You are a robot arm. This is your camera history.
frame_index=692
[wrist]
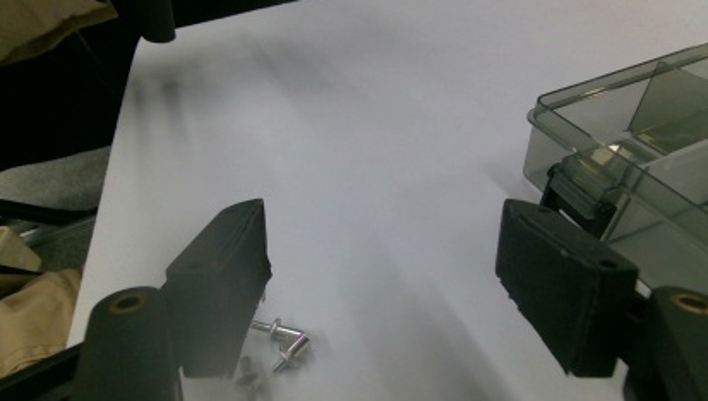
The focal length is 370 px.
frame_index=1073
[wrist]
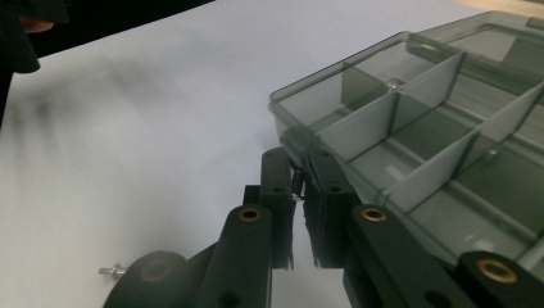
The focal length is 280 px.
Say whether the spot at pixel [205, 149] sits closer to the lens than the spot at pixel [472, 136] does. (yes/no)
no
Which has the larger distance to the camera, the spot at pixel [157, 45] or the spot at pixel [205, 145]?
the spot at pixel [157, 45]
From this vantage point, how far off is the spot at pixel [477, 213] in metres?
0.152 m
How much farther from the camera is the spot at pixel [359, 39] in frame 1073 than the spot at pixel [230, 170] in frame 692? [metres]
0.085 m
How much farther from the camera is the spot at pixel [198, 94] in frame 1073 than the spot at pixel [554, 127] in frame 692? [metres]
0.128 m
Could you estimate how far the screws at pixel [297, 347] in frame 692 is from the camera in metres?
0.133 m
